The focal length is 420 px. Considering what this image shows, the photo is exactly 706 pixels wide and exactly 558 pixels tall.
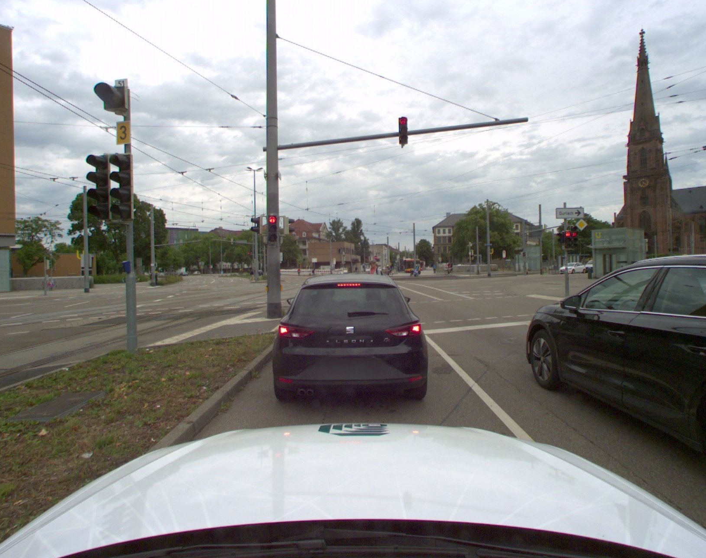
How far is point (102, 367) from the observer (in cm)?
654

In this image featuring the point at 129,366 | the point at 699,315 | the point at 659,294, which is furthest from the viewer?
the point at 129,366

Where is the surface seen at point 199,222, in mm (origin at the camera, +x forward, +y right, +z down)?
(33088, -12227, -4464)

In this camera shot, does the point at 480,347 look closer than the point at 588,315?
No

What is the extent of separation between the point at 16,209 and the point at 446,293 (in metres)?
67.7

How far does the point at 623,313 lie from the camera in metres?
3.83

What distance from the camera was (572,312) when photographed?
4.55 m

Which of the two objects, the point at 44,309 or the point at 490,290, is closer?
the point at 44,309

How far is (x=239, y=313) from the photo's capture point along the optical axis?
49.4 feet

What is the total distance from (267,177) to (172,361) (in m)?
7.86

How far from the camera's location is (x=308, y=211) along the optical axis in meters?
28.0

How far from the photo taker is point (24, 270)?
204 feet

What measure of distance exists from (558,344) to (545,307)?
0.63 metres

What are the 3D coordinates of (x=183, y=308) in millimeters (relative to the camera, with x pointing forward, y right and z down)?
(18797, -7620, 1269)

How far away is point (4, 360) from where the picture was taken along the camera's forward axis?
7.87 meters

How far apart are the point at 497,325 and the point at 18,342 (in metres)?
11.8

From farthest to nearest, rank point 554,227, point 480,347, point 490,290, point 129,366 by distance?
point 554,227
point 490,290
point 480,347
point 129,366

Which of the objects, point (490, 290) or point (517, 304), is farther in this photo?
point (490, 290)

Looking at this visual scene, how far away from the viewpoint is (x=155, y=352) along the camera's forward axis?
291 inches

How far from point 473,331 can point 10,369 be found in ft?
30.0

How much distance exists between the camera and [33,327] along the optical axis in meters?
13.2

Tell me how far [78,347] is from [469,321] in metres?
9.70

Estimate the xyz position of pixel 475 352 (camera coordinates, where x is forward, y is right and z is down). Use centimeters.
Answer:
(750, 216, 127)
